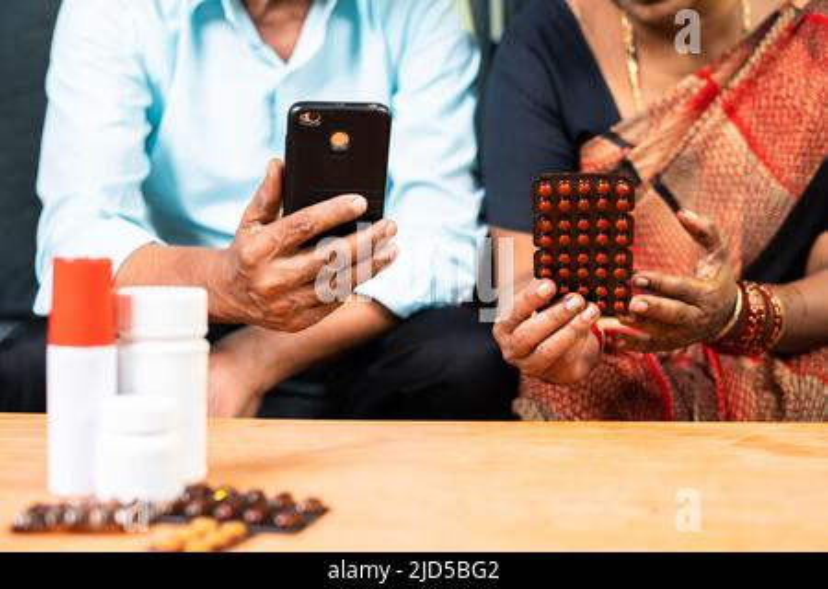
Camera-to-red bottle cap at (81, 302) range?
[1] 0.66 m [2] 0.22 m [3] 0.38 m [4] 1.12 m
4
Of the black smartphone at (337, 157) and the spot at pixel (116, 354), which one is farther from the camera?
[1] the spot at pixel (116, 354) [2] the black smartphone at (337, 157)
2
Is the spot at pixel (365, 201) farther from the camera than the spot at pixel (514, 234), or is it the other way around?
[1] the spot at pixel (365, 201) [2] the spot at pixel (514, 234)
2
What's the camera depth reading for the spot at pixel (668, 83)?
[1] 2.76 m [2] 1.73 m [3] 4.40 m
2
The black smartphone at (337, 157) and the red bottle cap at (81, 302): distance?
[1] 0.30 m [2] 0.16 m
1
